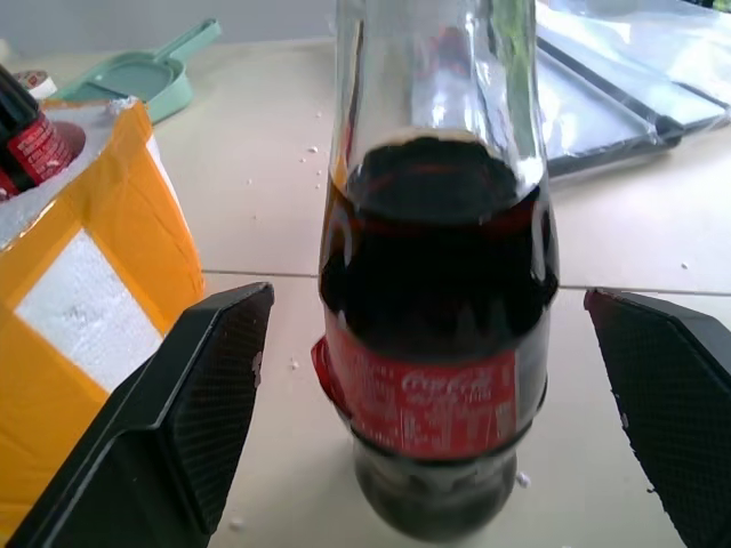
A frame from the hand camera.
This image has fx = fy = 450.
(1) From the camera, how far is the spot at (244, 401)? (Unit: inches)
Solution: 3.2 inches
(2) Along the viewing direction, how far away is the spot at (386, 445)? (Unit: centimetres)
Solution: 9.7 centimetres
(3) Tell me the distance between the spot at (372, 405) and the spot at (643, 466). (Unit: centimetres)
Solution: 5.0 centimetres
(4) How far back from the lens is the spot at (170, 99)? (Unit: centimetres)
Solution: 40.7 centimetres
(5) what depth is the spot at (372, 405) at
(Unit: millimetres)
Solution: 92 millimetres
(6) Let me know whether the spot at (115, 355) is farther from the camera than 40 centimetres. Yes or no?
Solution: no
